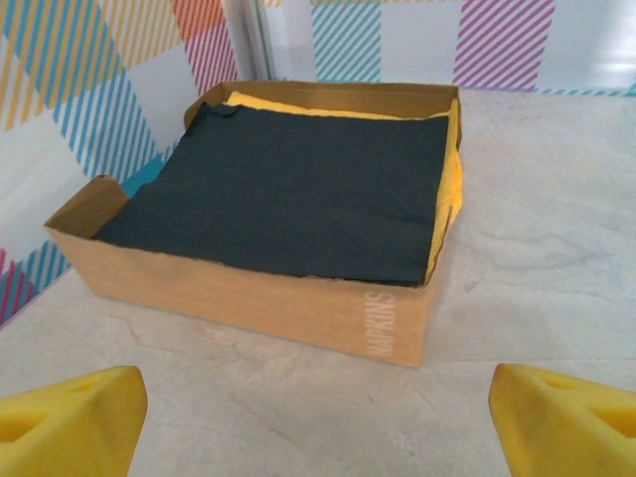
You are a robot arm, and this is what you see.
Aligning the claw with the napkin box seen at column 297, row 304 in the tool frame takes 0.007 meters to the left and 0.032 meters down.
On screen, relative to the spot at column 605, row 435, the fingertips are higher.
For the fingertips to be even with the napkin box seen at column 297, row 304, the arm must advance 0.079 meters.
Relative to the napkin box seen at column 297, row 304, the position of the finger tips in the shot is lower.
